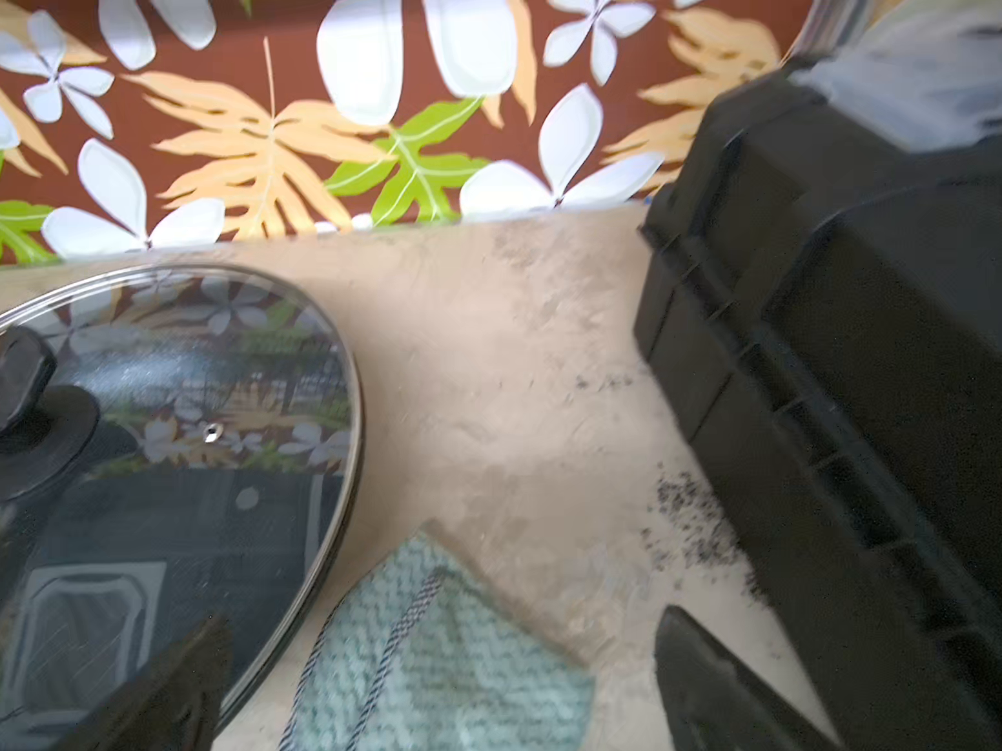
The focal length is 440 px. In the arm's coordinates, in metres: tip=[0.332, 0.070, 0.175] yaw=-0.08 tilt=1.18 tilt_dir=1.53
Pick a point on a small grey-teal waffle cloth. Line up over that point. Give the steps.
Small grey-teal waffle cloth: pixel (458, 676)
Going straight down, the gripper lands at: (468, 720)
Offset right in the image ~ -0.004 m
Offset up in the image ~ 0.017 m
Image right, in the arm's axes = (cos(yaw), sin(yaw)) = (cos(-0.08), sin(-0.08)) = (0.997, -0.080)
Image up, in the arm's axes = (-sin(yaw), cos(yaw)) = (0.080, 0.997)
Move = offset right * image right + offset up * image up = -0.004 * (0.997, -0.080) + 0.017 * (0.080, 0.997) = (-0.003, 0.017) m
New position = tip + move = (0.332, 0.070) + (-0.003, 0.017) = (0.329, 0.087) m
Distance to move = sqrt((-0.003)**2 + 0.017**2) = 0.017 m
Lined up before the move (within 0.02 m)? 0.017 < 0.02, so yes
